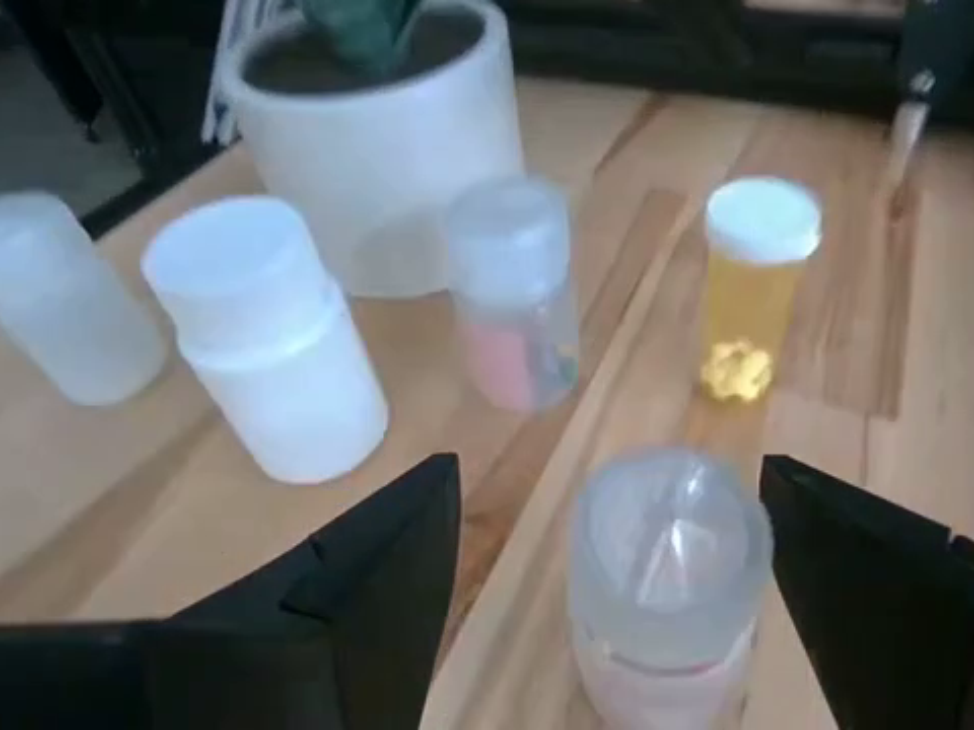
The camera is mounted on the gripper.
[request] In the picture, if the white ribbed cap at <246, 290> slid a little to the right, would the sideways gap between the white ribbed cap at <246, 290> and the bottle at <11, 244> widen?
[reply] Yes
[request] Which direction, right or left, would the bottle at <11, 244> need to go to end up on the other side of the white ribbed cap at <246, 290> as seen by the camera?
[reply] Right
